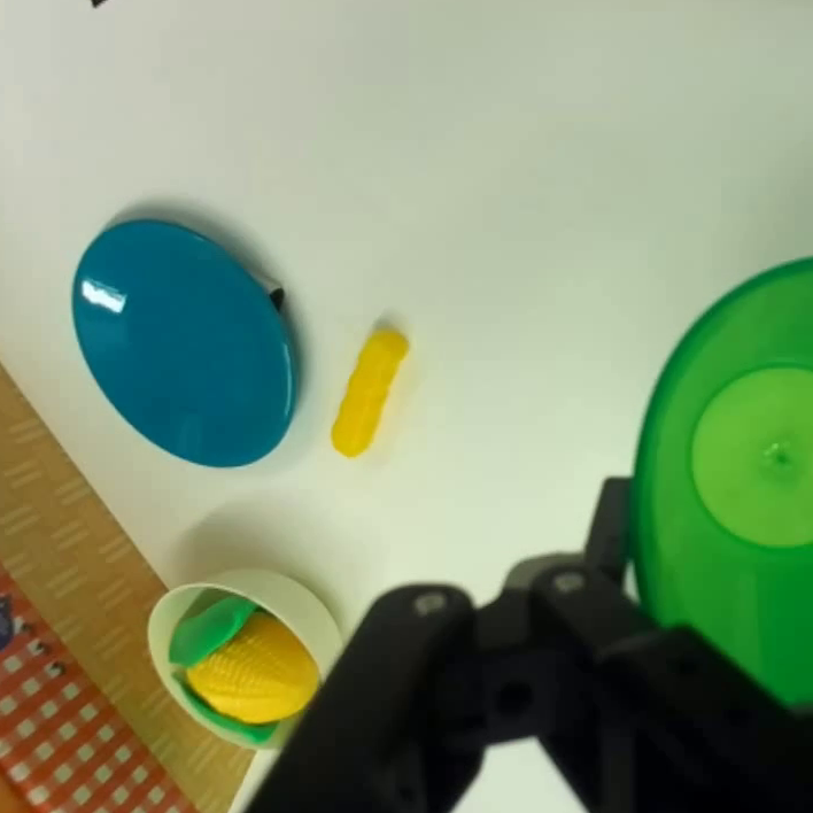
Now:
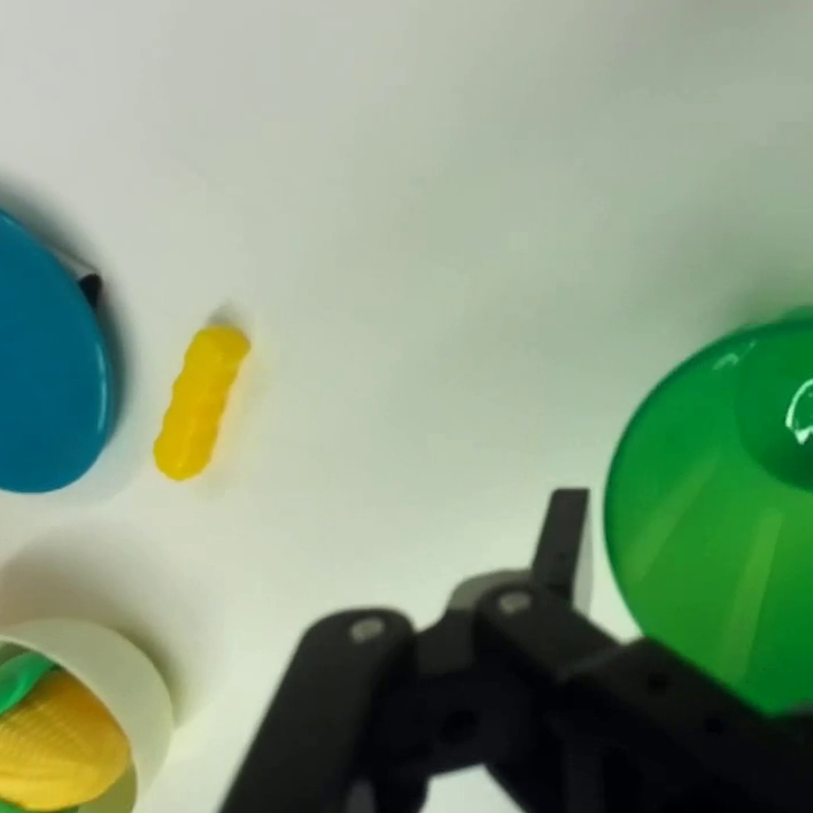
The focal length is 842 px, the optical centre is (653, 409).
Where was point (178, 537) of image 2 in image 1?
[345, 503]
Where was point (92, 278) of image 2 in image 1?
[278, 291]
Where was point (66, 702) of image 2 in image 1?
[270, 636]
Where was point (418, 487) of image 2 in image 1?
[549, 461]
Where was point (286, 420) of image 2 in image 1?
[438, 407]
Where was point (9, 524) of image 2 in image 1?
[203, 492]
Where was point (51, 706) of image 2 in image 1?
[258, 640]
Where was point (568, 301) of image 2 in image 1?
[678, 310]
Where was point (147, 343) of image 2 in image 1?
[322, 345]
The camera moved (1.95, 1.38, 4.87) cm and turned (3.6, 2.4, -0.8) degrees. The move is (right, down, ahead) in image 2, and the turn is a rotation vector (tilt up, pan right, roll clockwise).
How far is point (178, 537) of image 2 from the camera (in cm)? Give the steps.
Same point in image 1: (345, 503)
Lens distortion: small
With the camera's turn undone = (345, 503) rotated by (-3.6, -2.4, 0.8) degrees = (300, 554)
Disparity in x = 300 − 178 = 122 px
Pixels from centre = 300 − 653 = -353 px
Depth = (focal length × move right − pixels from centre × move ahead) / disparity = (842 × 1.95 − (-353) × 4.87) / 122 = (1641.9 − (-1719.11)) / 122 = 3361.01 / 122 = 27.5 cm
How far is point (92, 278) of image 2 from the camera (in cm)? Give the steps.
Same point in image 1: (278, 291)
Lens distortion: small
With the camera's turn undone = (278, 291) rotated by (-3.6, -2.4, 0.8) degrees = (239, 337)
Disparity in x = 239 − 92 = 147 px
Pixels from centre = 239 − 653 = -414 px
Depth = (focal length × move right − pixels from centre × move ahead) / disparity = (842 × 1.95 − (-414) × 4.87) / 147 = (1641.9 − (-2016.18)) / 147 = 3658.08 / 147 = 24.9 cm
